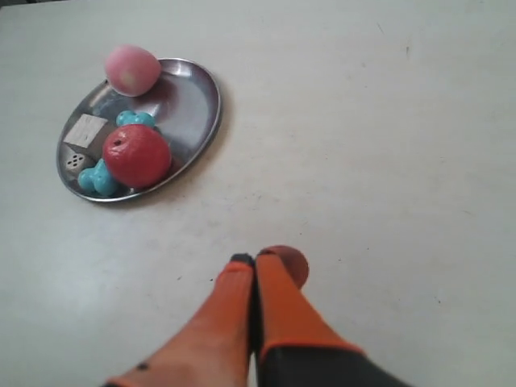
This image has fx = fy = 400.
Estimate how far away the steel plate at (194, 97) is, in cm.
59.3
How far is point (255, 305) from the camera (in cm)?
10.1
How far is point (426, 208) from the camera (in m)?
0.406
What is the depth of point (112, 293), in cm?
45.8
